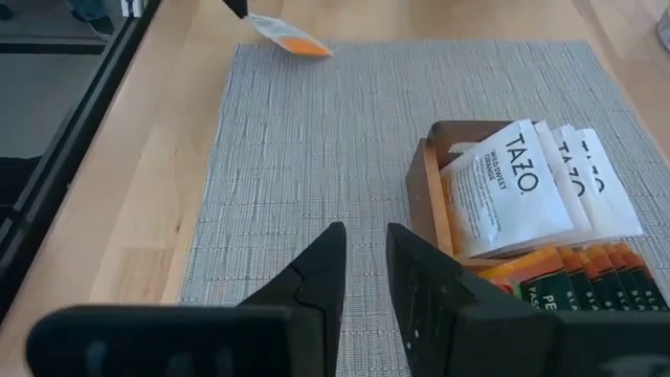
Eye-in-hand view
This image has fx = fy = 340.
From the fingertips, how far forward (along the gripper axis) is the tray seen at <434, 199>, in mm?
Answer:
83 mm
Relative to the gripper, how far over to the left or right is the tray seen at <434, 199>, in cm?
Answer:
Right 4.5 cm
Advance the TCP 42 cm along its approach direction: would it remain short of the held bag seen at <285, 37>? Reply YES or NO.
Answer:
NO
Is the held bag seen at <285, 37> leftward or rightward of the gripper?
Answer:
Left
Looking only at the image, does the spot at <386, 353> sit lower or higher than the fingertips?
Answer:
Lower
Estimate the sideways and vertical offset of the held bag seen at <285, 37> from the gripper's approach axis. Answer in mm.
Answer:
Left 58 mm, up 77 mm
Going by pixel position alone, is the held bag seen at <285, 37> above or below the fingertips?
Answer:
Above
